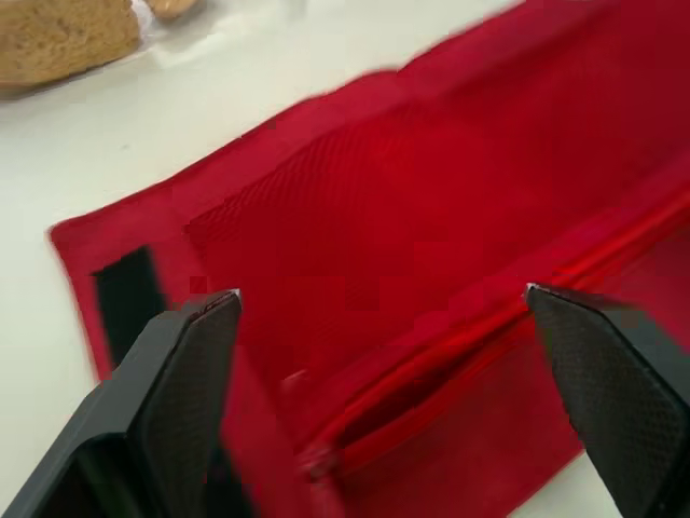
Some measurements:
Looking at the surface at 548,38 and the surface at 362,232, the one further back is the surface at 548,38.
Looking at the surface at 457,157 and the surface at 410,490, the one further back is the surface at 457,157.
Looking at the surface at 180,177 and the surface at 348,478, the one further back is the surface at 180,177.
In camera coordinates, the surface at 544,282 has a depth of 0.119 m.
